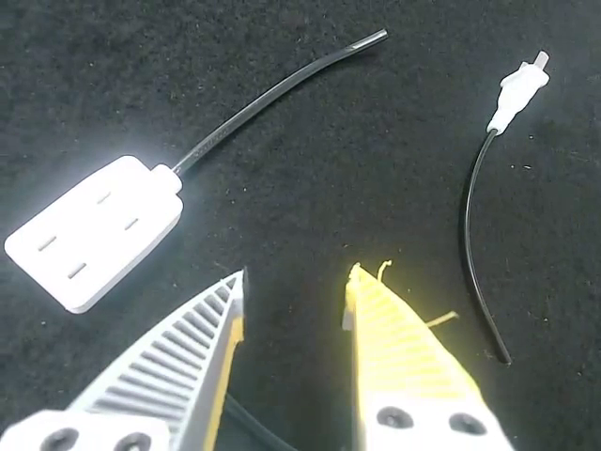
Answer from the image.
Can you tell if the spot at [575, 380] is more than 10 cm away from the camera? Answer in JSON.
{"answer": true}
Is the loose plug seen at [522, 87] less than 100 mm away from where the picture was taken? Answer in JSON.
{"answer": false}
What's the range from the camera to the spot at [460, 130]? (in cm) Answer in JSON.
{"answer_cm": 22.8}
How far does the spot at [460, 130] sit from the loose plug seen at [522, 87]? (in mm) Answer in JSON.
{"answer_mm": 45}
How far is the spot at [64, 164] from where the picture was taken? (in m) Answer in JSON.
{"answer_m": 0.144}
